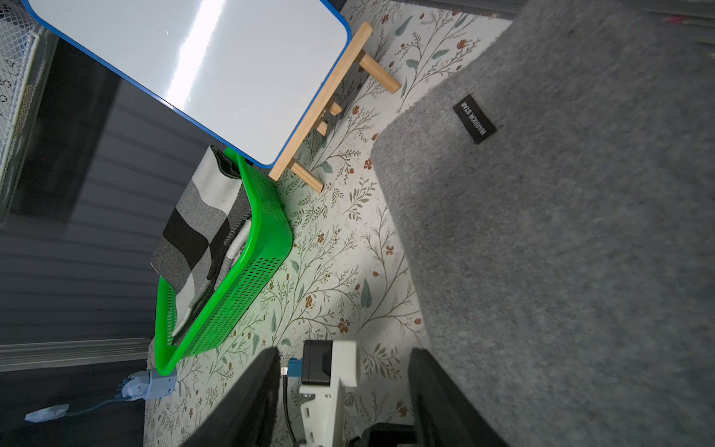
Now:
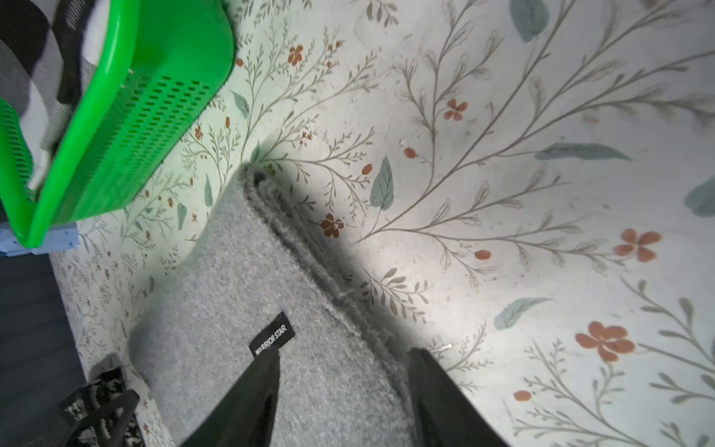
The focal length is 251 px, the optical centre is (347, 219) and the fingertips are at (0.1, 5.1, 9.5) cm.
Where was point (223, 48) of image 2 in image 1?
[287, 240]
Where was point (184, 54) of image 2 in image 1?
[270, 246]
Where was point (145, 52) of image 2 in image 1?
[255, 249]
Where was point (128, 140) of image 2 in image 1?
[234, 296]
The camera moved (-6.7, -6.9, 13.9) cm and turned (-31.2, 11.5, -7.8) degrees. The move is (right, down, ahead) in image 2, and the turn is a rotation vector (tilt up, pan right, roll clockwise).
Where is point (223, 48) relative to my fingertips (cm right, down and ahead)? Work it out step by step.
Same point in image 1: (287, 240)
Lens distortion: small, but non-square pixels can throw off triangulation
Depth ≈ 21.0 cm
Right of the camera ≈ -10.4 cm
Down from the camera ≈ -13.4 cm
From the fingertips = (right, down, depth) − fingertips = (-10.4, -13.4, 21.0) − (0.1, 5.1, 9.5) = (-10.5, -18.5, 11.5) cm
Between the fingers? no
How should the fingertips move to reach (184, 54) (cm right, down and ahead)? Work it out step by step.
Same point in image 1: (270, 246)
Lens distortion: small, but non-square pixels can throw off triangulation
Depth ≈ 18.5 cm
Right of the camera ≈ -12.0 cm
Down from the camera ≈ -11.4 cm
From the fingertips = (right, down, depth) − fingertips = (-12.0, -11.4, 18.5) − (0.1, 5.1, 9.5) = (-12.1, -16.5, 9.0) cm
Between the fingers? no
